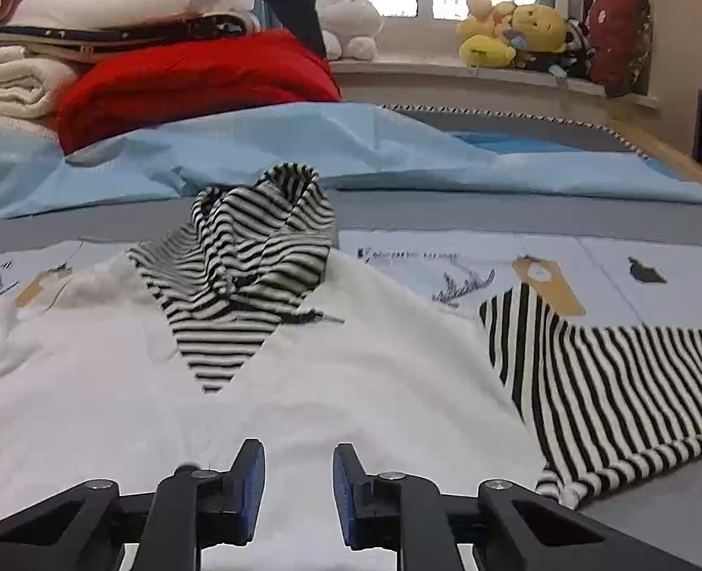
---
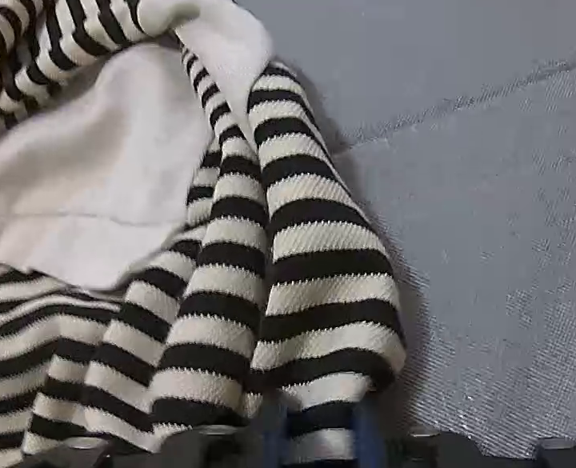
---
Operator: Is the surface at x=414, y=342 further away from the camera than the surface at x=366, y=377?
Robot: yes
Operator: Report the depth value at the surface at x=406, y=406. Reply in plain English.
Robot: The surface at x=406, y=406 has a depth from the camera of 18.1 cm.
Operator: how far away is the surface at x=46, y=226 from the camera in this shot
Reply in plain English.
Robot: From where the picture was taken, the surface at x=46, y=226 is about 24.7 cm away.
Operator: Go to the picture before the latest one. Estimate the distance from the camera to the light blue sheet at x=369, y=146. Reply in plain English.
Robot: The image puts the light blue sheet at x=369, y=146 at a depth of 76.0 cm.
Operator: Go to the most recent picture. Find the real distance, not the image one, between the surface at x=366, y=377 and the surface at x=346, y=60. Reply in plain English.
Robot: The Euclidean distance from the surface at x=366, y=377 to the surface at x=346, y=60 measures 15.5 cm.
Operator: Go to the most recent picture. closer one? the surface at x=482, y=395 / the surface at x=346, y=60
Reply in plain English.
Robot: When the surface at x=482, y=395 and the surface at x=346, y=60 are compared by distance to the camera, the closer is the surface at x=482, y=395.
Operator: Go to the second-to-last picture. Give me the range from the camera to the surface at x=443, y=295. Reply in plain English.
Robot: Looking through the camera, the surface at x=443, y=295 is about 49.8 cm away.
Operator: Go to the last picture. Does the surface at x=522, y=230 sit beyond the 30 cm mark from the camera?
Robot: no
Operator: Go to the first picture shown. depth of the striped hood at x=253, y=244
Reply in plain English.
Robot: From the lens, the striped hood at x=253, y=244 is about 55.8 cm away.
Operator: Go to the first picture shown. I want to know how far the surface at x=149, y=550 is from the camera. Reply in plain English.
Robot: Relative to the camera, the surface at x=149, y=550 sits at a depth of 5.9 cm.
